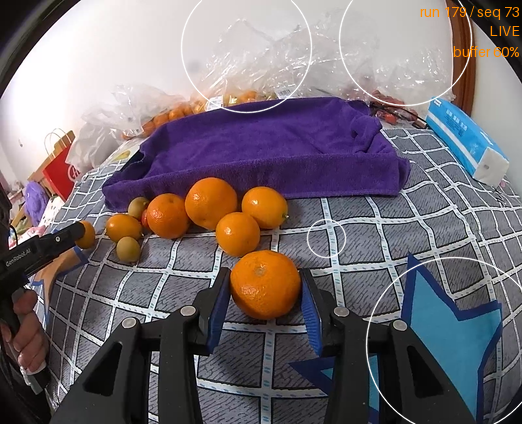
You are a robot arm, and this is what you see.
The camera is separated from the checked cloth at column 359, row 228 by 142 mm.
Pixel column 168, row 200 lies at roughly 157 mm from the camera.
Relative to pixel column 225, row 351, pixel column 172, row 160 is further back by 166 mm.
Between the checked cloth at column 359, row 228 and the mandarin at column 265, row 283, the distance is 90 mm.
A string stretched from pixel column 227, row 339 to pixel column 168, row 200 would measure 120 mm.
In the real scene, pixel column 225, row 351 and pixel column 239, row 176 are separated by 133 mm, point to point.
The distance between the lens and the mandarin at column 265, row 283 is 95 mm.
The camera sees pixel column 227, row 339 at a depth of 101 mm.
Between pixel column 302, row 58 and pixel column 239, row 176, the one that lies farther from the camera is pixel column 302, row 58.
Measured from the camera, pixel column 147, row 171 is 248 mm away.
